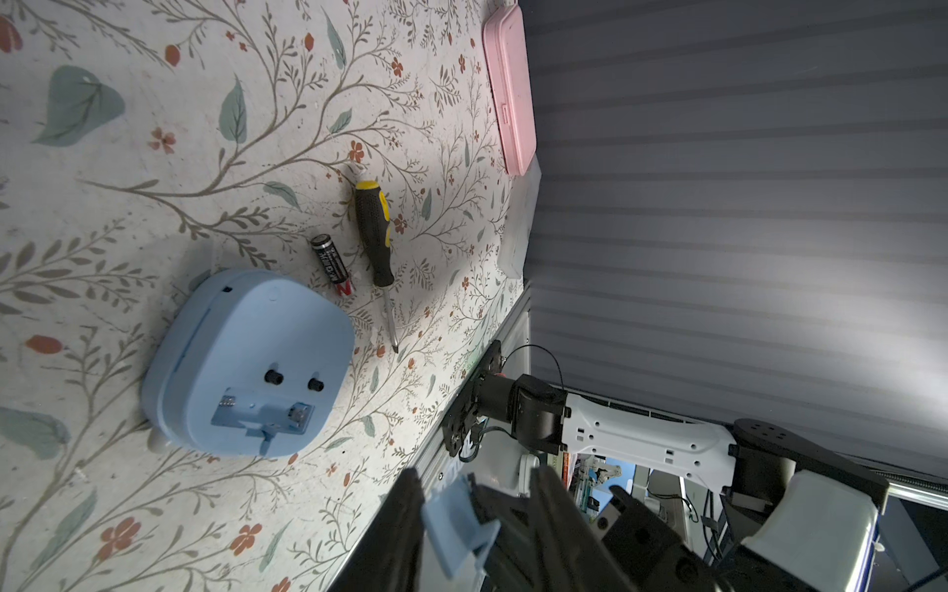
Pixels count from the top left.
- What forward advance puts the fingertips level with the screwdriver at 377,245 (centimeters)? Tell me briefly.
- About 19.2 centimetres, forward only.
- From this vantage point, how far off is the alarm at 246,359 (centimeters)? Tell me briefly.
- Around 16.2 centimetres.
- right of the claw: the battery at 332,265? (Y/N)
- N
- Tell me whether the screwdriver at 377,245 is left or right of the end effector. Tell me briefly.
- Left, I think.
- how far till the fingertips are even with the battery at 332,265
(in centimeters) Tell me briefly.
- About 15.9 centimetres, forward only.
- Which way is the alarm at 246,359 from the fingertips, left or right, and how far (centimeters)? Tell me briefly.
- Roughly 11.1 centimetres to the left for the alarm at 246,359.
